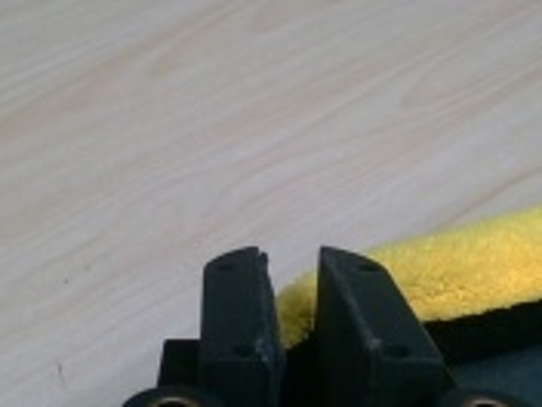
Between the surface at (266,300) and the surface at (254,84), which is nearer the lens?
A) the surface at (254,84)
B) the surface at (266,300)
B) the surface at (266,300)
